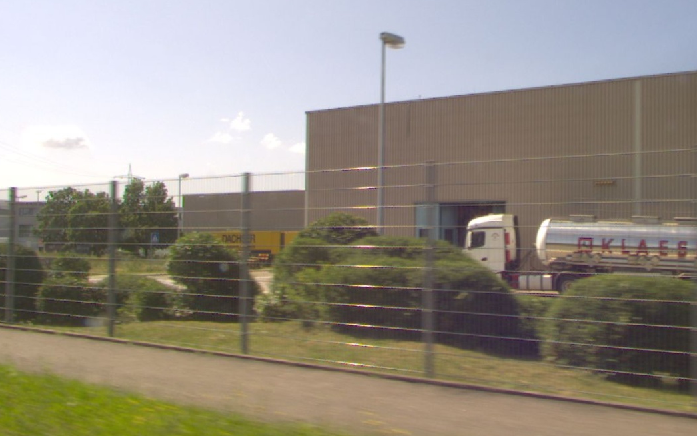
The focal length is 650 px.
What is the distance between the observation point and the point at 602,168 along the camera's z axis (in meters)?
31.6

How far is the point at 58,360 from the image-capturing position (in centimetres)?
780

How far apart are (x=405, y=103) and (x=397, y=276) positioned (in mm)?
29052

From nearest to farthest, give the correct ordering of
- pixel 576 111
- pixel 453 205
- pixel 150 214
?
pixel 150 214 → pixel 576 111 → pixel 453 205

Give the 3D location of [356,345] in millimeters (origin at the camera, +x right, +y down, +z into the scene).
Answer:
(151, 1832, 9855)

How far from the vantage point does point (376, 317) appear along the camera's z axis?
411 inches

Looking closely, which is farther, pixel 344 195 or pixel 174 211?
pixel 344 195

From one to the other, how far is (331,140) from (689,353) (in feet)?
112

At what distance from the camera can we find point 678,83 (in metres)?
29.7

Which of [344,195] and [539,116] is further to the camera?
[344,195]

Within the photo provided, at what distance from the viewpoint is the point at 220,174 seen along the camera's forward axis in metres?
8.22

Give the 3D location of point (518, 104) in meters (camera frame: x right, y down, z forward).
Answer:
(9.13, -5.85, 34.25)

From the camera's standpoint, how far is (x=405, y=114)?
1503 inches

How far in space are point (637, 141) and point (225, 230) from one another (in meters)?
27.7

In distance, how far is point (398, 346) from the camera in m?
9.58

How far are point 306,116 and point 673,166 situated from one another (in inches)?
873

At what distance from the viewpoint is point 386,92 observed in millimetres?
17592

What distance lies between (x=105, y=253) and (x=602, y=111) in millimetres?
27943

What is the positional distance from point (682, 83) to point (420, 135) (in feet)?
46.5

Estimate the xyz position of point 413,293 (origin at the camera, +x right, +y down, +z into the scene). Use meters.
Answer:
(1.04, 1.14, 10.18)

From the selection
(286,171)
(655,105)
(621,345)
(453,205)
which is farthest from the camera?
(453,205)

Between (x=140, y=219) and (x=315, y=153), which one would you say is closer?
(x=140, y=219)

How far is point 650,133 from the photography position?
30353 millimetres
